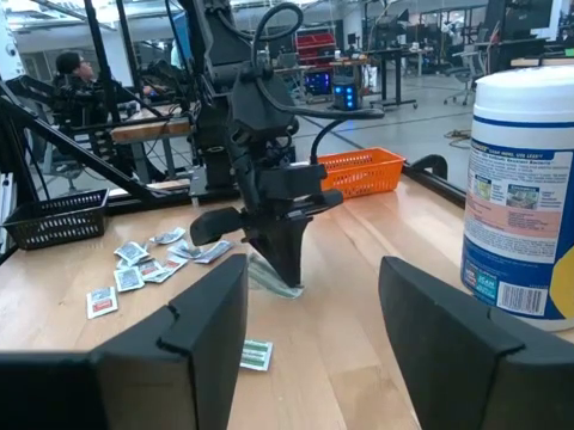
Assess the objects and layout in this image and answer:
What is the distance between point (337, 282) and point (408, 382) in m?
0.362

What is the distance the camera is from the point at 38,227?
1.986ft

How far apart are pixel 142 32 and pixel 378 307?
142.72 inches

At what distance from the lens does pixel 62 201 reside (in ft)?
2.289

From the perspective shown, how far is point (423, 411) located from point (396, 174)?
0.652 metres

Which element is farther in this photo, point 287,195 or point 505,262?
point 287,195

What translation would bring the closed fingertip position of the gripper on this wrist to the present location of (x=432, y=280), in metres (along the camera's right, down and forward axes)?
(0.025, -0.004, -0.022)

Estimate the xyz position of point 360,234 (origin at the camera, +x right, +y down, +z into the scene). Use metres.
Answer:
(0.104, 0.028, 0.555)

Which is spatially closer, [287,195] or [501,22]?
[287,195]

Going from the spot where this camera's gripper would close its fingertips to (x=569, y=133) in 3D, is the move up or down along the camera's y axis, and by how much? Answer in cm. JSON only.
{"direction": "up", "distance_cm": 7.7}

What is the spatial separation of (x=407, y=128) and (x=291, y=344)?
375.8 cm

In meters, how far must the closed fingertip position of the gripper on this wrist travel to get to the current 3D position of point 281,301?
0.320

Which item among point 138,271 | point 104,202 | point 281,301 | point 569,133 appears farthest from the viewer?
point 104,202

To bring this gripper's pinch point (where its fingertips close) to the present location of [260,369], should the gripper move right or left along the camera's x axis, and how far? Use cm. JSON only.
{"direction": "left", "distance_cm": 3.0}

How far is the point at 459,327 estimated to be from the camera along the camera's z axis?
68mm

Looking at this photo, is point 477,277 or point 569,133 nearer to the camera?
point 569,133

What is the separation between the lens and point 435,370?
76mm

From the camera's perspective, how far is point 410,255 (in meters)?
0.490

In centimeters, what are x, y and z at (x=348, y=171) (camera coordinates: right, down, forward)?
(10.7, -7.6, 68.1)

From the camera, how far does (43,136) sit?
0.676 metres

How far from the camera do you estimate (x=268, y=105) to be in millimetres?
371

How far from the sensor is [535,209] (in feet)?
1.022

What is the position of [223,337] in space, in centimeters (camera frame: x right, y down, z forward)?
(-1.3, 2.5, 7.8)

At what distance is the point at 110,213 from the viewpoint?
728mm

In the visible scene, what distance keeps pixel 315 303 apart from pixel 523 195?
21.6 centimetres

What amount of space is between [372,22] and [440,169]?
4417 millimetres

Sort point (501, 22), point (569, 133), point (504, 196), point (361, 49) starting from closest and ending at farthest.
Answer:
1. point (569, 133)
2. point (504, 196)
3. point (501, 22)
4. point (361, 49)
